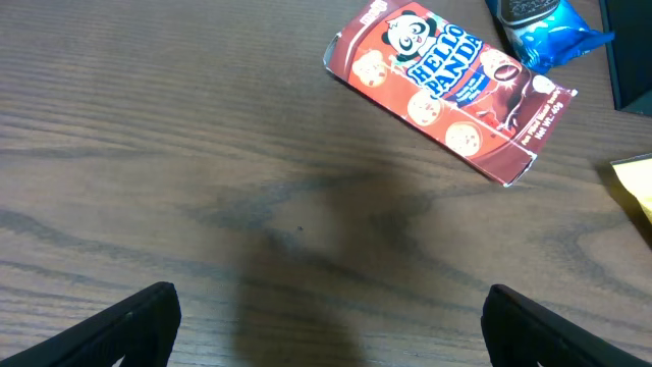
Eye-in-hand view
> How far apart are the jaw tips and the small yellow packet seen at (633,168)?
9.0 in
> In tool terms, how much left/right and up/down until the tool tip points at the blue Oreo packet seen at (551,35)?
right: 6.0 in, up: 2.6 in
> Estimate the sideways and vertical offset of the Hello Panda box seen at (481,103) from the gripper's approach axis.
right: 3.6 in, up: 1.2 in
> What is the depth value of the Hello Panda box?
7.7 in
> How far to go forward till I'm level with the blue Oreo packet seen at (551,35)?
6.9 in
